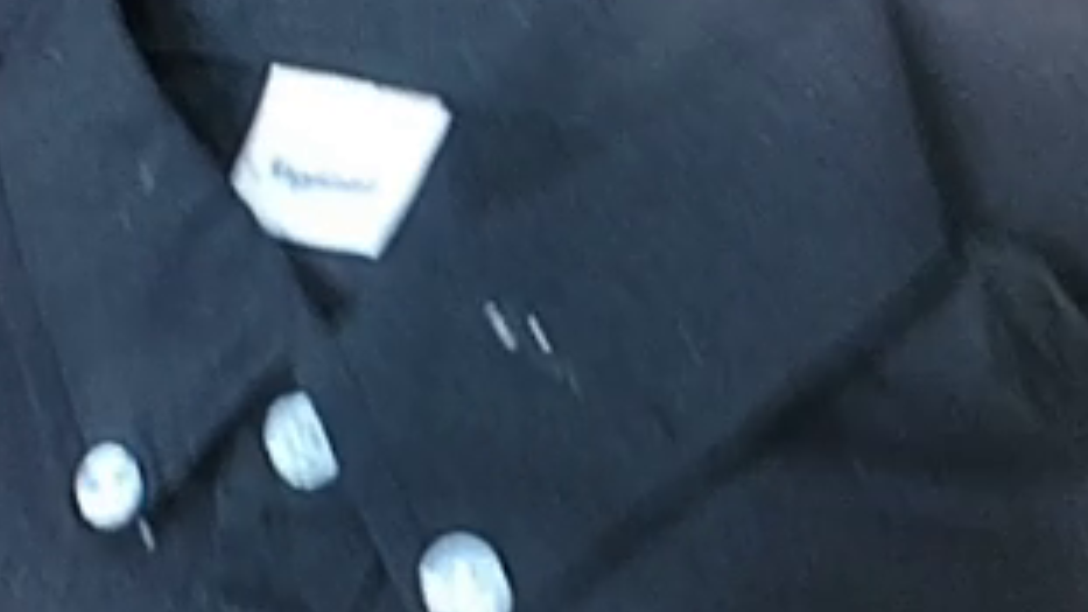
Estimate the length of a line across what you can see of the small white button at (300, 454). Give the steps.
Physical size ≈ 1.4 cm
Edges: (279, 400), (314, 488)
Apparent size = √((314 − 279)² + (488 − 400)²) = 95 px
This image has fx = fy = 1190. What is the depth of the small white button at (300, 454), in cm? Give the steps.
Depth = focal length × physical size ÷ apparent size = 1190 × 1.4 ÷ 95 = 17.5 cm
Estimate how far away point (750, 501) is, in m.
0.153
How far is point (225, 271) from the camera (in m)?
0.179
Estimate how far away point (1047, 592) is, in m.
0.140
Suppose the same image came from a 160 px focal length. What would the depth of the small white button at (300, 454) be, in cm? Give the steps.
Depth = focal length × physical size ÷ apparent size = 160 × 1.4 ÷ 95 = 2.4 cm
